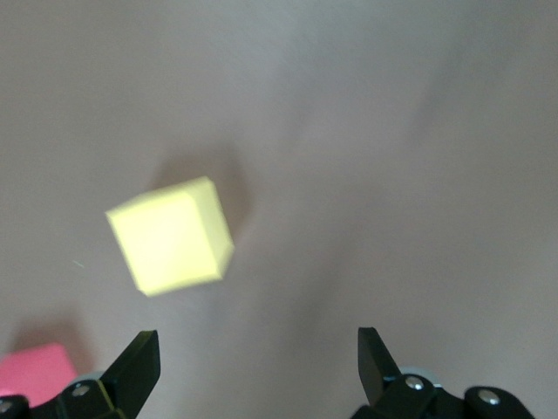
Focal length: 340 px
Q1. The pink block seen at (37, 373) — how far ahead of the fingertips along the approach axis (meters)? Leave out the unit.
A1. 0.146

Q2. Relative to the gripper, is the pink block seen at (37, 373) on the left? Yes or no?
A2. Yes

